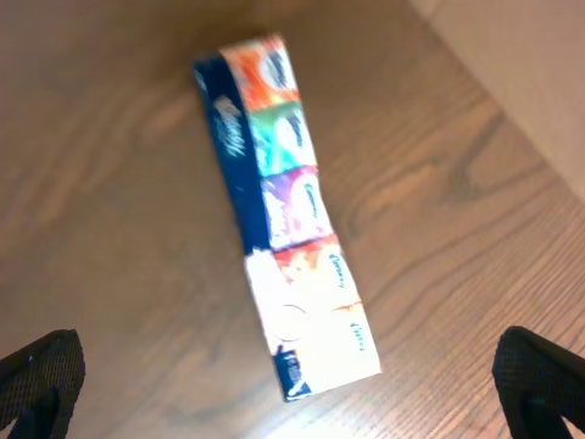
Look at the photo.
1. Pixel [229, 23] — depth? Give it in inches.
13.7 in
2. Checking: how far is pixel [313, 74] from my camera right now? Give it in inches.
13.9 in
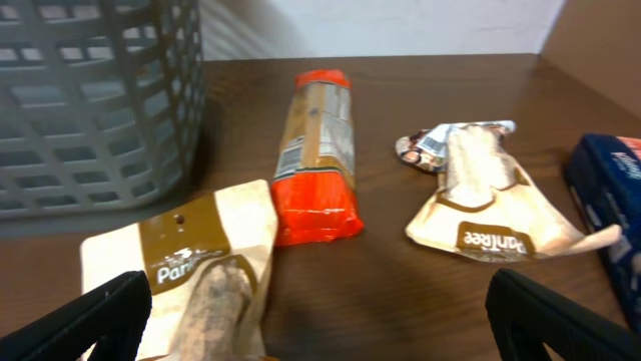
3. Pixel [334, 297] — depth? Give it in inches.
9.8 in
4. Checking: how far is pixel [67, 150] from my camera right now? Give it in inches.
8.3 in
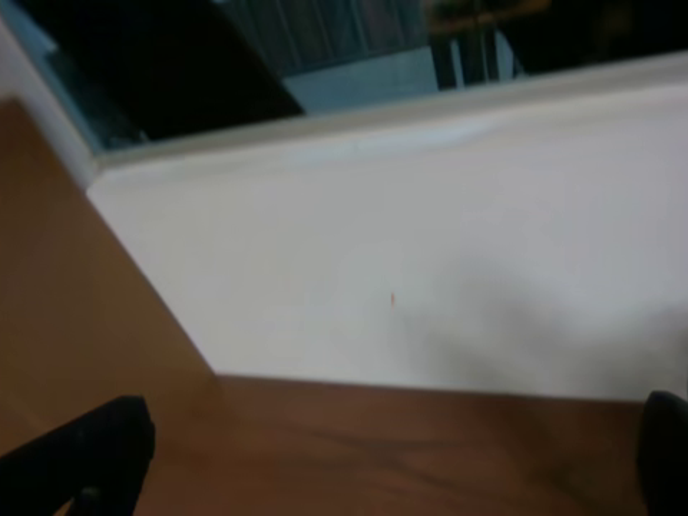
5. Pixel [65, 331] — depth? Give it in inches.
22.5 in
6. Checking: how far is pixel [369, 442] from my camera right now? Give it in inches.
23.3 in
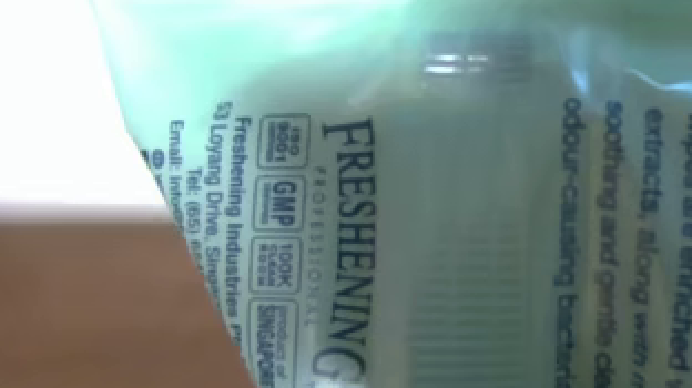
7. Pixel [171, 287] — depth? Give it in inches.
25.1 in
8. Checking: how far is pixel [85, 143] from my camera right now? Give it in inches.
24.9 in
